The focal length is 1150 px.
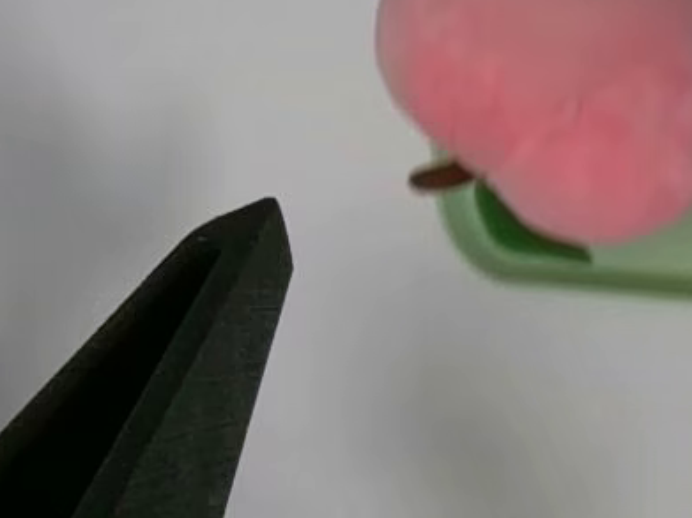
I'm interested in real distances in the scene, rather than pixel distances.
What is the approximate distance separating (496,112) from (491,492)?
0.209 m

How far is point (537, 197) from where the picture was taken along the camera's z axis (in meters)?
0.339

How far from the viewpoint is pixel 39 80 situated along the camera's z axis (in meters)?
0.668

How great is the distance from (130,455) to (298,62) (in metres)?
0.443

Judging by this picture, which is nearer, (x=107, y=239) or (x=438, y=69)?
(x=438, y=69)

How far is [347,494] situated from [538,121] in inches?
11.00

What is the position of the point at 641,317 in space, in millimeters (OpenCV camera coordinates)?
(107, 21, 408)

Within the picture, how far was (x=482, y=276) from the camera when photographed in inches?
18.18

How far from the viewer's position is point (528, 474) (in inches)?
18.31

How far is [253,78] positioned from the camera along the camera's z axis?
21.25 inches

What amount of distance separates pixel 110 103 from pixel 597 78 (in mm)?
364

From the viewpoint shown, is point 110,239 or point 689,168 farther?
point 110,239

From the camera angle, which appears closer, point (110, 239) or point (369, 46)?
point (369, 46)

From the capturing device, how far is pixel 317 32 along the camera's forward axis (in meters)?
0.505

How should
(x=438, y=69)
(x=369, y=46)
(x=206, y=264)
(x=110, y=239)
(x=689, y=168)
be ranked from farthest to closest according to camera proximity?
(x=110, y=239), (x=369, y=46), (x=438, y=69), (x=689, y=168), (x=206, y=264)

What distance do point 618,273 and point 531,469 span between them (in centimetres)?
9.9

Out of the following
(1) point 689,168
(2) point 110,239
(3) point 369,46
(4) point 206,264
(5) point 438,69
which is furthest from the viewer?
(2) point 110,239

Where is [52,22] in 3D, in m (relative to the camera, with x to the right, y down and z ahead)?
(-0.145, -0.122, 0.648)

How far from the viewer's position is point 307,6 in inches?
19.95

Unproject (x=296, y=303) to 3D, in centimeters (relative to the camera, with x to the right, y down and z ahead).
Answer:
(-2.0, 2.1, 55.0)

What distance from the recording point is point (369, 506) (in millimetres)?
540

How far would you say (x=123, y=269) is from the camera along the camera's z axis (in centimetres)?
64.9

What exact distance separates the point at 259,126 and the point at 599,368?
203 mm
